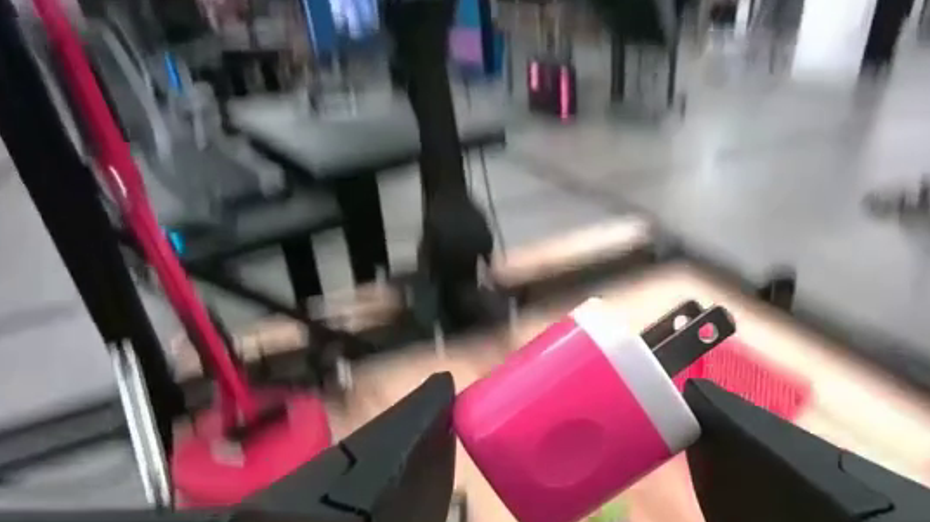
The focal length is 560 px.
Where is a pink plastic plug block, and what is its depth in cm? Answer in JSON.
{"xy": [575, 420], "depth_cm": 9.1}
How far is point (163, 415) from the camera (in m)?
0.594
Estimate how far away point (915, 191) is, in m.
3.467
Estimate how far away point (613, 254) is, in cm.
91.1
